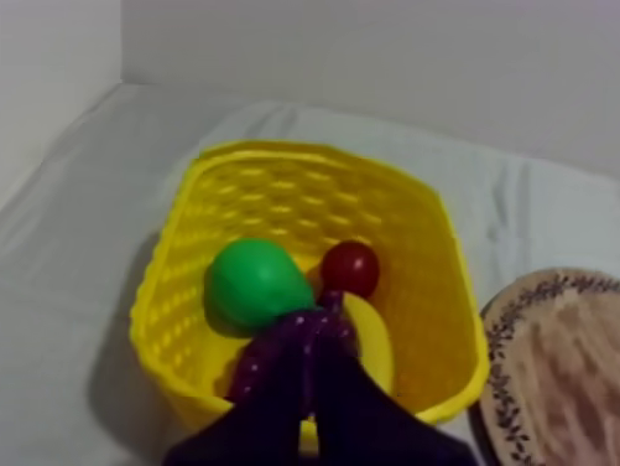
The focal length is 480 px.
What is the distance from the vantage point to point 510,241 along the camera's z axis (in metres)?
0.493

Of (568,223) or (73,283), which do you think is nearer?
(73,283)

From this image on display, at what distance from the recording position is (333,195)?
390mm

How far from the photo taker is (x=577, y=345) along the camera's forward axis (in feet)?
1.259

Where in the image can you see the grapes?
(284, 336)

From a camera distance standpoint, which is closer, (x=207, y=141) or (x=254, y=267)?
(x=254, y=267)

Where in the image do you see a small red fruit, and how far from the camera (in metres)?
(350, 268), 0.379 metres

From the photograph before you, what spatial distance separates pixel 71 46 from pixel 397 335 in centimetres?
50.1

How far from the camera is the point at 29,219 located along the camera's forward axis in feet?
1.404

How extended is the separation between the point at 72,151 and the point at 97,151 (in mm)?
33

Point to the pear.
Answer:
(255,283)

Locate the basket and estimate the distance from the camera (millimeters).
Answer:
(427, 222), 345 millimeters

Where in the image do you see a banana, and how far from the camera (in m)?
[374, 341], 0.327 m

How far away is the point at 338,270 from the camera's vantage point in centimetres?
37.9

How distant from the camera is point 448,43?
1.930ft

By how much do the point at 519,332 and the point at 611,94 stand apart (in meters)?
0.431

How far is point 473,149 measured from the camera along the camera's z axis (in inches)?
25.37

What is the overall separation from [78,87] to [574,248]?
646mm

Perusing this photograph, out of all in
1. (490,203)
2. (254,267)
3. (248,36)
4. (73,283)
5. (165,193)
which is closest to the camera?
(254,267)

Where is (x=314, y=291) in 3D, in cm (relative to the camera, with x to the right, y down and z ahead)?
(0.4, 4.8, 39.4)

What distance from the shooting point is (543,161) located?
2.117 ft

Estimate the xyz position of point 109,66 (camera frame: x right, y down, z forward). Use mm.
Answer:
(-290, -243, 623)
